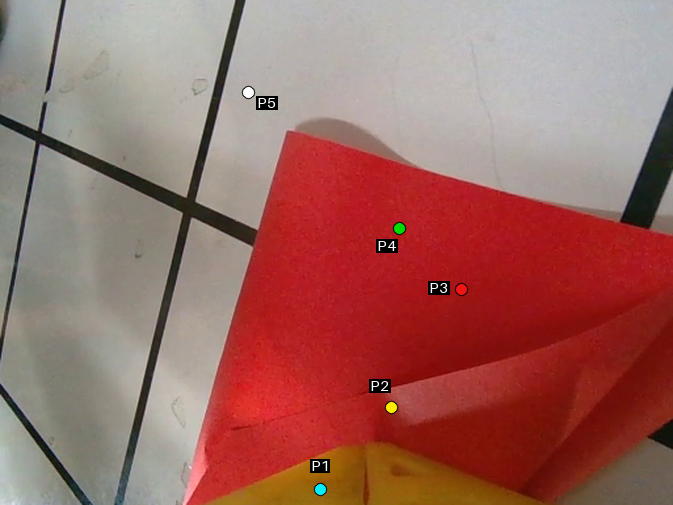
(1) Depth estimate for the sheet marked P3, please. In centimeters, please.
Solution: Around 8.3 cm.
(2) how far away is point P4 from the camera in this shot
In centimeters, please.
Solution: 9.2 cm, roughly.
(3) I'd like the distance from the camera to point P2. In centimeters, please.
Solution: 8.9 cm from the camera.
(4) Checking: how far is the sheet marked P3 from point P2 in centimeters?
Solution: roughly 2.4 cm
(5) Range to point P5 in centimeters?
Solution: Point P5 sits about 12.4 cm away.
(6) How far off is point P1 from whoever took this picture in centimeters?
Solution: 7.1 cm, roughly.
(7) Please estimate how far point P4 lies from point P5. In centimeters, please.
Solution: Straight line: 5.6 cm.
